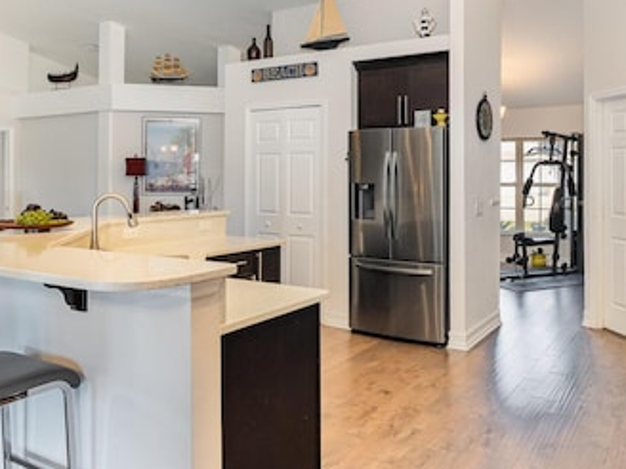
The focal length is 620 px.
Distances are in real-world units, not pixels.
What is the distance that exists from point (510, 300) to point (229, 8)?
429 cm

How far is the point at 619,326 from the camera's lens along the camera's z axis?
193 inches

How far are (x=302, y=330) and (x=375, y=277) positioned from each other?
2757 mm

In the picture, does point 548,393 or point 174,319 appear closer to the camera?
point 174,319

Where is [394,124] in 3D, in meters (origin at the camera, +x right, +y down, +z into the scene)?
(0.68, -0.92, 5.12)

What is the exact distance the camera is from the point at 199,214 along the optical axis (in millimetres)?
4669

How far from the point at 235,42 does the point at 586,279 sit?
4.92 m

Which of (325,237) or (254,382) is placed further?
(325,237)

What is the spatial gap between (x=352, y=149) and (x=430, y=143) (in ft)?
2.31

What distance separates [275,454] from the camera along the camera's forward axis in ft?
7.43

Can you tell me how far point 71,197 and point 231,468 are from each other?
22.9ft

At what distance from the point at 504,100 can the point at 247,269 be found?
5.24 m

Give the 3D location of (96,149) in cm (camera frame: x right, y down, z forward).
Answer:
(-265, -108, 796)

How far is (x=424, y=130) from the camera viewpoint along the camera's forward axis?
460 cm

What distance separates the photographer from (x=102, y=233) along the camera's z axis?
371cm

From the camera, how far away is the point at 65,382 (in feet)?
7.12

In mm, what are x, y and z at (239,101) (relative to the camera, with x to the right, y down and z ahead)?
(-684, -1266, 5900)

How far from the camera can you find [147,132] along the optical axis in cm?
799

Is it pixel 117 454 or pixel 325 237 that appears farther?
pixel 325 237

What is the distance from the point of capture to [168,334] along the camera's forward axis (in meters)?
1.95

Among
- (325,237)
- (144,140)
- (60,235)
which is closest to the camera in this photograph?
(60,235)

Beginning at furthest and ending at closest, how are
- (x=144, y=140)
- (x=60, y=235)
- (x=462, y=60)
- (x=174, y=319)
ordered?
(x=144, y=140) → (x=462, y=60) → (x=60, y=235) → (x=174, y=319)

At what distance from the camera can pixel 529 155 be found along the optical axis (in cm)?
866
